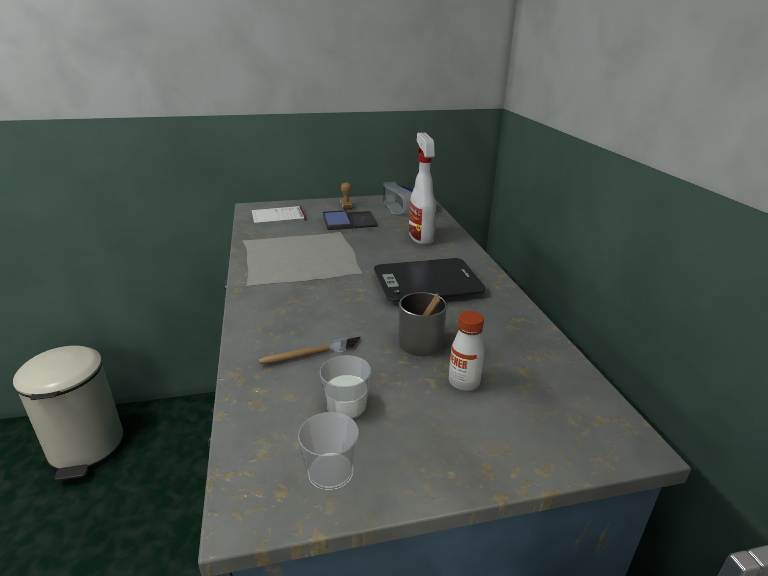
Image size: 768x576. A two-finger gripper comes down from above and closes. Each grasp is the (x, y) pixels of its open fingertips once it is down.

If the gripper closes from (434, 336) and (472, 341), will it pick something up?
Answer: No

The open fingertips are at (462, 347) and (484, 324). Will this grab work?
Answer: Yes

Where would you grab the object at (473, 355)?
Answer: [[450, 333], [488, 338]]

